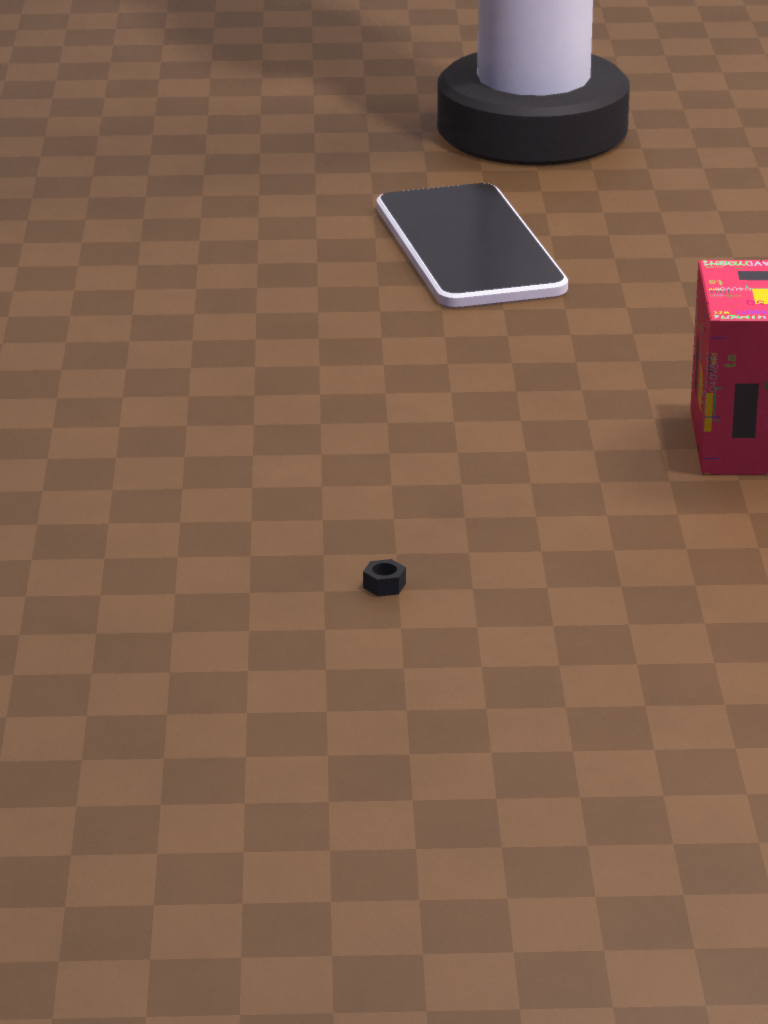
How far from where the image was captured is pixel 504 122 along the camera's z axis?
1.637 metres

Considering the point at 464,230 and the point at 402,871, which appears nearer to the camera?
the point at 402,871

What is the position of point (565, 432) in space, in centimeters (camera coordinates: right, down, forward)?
(8.5, -3.7, 135.6)

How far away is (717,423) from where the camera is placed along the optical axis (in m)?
1.304

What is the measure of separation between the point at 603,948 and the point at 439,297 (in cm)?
54.1

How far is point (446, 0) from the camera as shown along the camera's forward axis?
190.7cm

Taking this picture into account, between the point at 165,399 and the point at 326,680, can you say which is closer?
the point at 326,680

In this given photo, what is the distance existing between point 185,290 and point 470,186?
0.193 metres

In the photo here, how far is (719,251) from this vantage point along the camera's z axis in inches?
60.70

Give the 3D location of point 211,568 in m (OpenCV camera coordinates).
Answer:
(-0.074, 0.024, 1.243)

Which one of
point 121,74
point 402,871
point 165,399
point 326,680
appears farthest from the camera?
point 121,74

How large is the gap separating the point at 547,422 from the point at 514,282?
0.472ft

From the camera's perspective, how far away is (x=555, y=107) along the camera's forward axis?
1635 mm

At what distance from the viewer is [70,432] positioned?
135.7 cm

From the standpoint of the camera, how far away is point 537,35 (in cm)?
163.4

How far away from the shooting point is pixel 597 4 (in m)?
1.899

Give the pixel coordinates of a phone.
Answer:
(471,246)

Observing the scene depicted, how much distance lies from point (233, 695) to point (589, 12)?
2.092 ft
